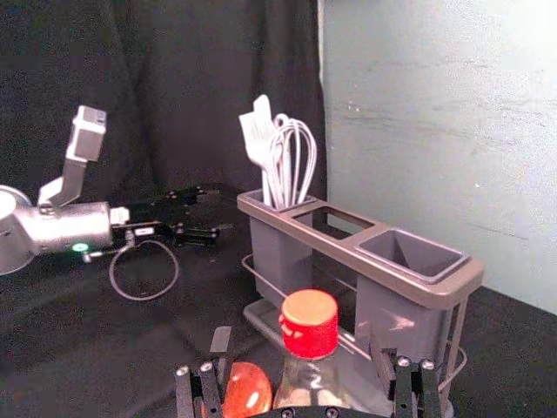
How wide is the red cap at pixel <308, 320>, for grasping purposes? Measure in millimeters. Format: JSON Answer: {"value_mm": 29}
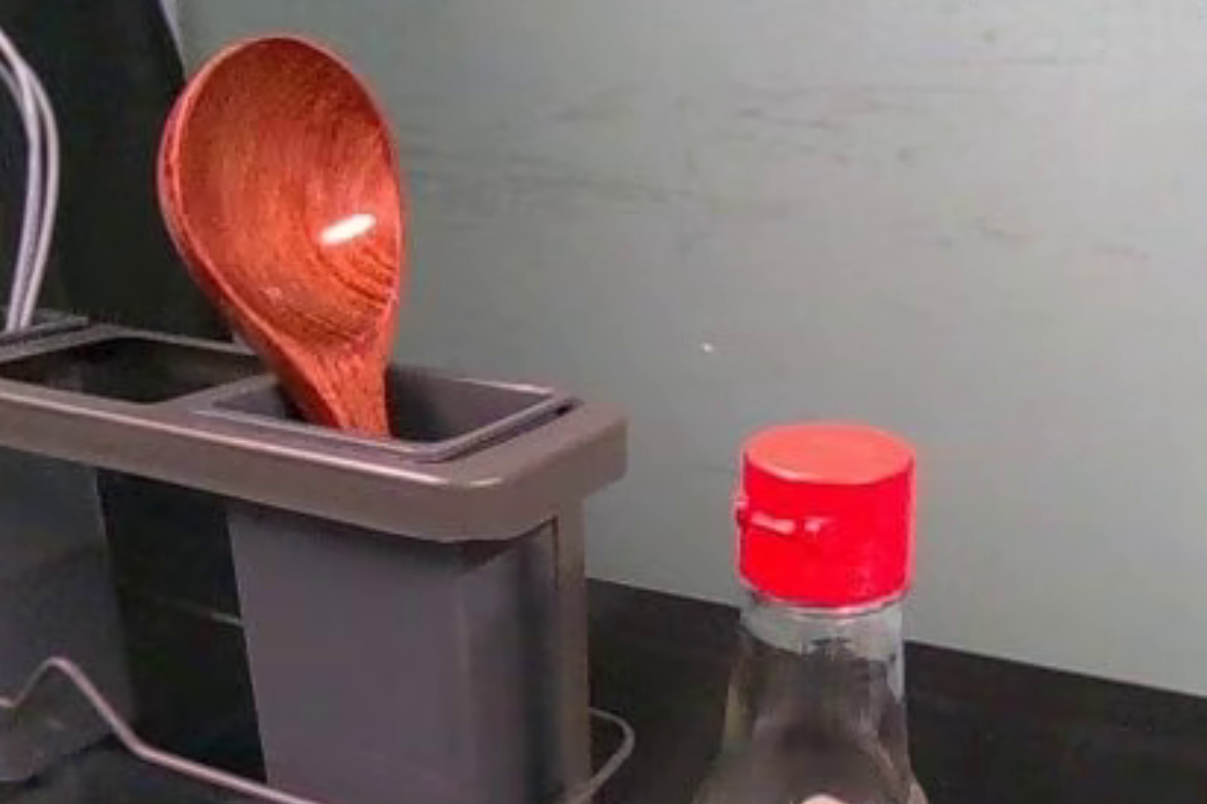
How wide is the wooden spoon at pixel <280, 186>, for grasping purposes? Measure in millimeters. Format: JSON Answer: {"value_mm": 51}
